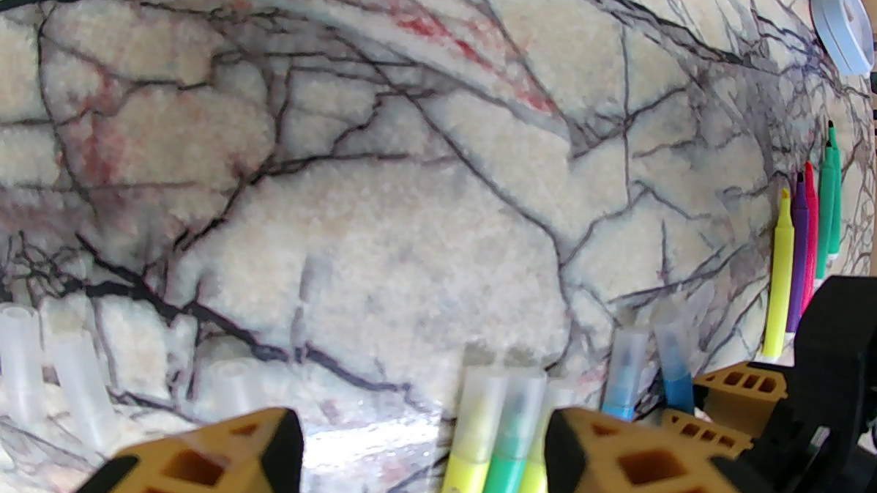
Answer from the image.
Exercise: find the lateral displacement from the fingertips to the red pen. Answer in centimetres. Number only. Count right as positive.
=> +29.9
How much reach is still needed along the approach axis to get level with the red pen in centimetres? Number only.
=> 17.8
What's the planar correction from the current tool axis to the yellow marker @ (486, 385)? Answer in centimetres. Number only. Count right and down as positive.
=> (+2.9, +5.2)
